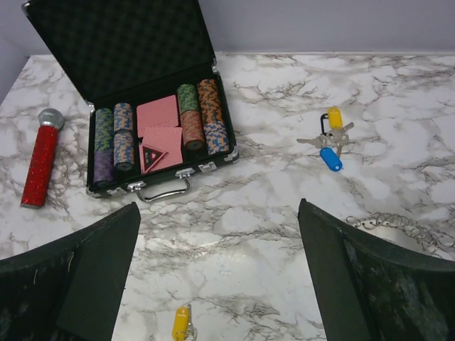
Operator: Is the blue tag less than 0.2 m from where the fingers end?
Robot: No
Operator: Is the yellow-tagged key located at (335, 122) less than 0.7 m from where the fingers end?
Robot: Yes
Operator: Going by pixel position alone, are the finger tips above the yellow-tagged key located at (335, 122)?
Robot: No
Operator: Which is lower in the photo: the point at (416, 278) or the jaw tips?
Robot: The point at (416, 278)
